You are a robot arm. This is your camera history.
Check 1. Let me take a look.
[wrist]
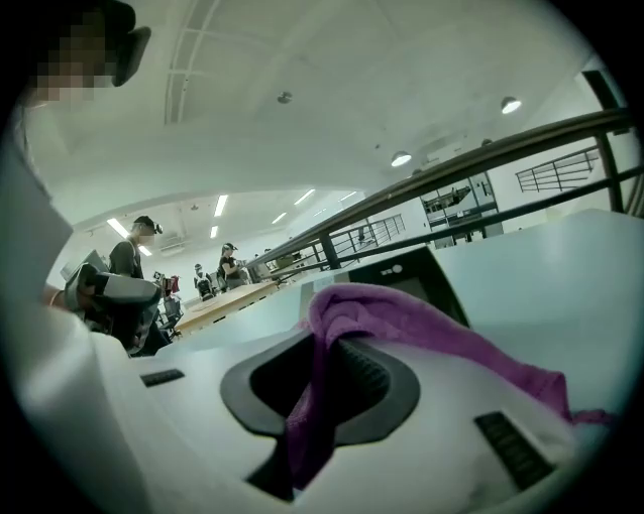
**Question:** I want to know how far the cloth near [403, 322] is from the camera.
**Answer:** Somewhere near 0.3ft.

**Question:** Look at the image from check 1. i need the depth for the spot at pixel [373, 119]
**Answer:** Depth: 8.4ft.

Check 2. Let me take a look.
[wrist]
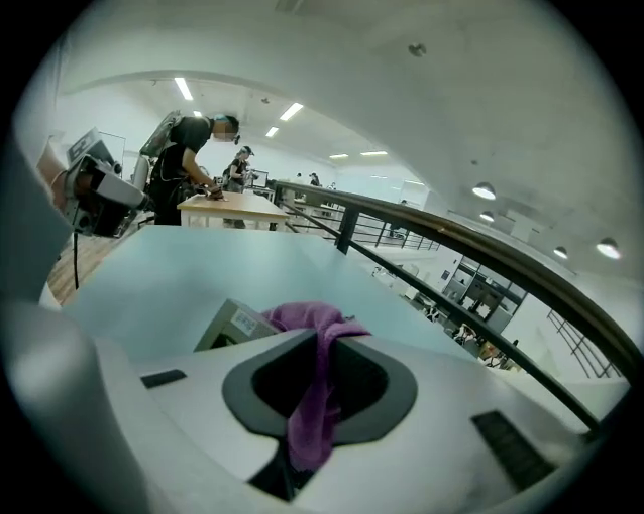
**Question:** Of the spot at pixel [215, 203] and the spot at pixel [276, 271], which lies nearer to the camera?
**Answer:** The spot at pixel [276, 271] is nearer.

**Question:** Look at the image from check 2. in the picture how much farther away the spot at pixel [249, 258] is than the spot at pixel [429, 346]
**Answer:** The gap is 0.5ft.

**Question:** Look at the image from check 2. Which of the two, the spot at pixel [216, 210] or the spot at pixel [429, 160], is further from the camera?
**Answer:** The spot at pixel [429, 160] is the more distant one.

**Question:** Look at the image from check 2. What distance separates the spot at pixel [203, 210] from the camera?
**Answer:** About 2.9ft from the camera.

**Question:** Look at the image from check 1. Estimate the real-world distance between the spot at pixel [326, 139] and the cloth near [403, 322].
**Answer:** Somewhere around 12.6ft.

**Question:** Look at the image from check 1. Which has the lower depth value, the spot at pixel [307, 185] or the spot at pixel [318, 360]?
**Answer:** That's the spot at pixel [318, 360].

